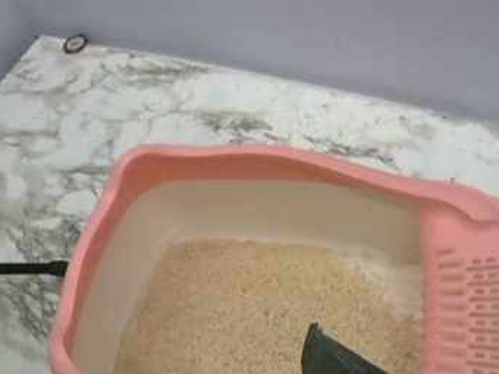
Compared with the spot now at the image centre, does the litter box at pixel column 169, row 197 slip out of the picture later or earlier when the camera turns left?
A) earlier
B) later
B)
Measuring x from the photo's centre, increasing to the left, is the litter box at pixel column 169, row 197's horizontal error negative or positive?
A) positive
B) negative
A)
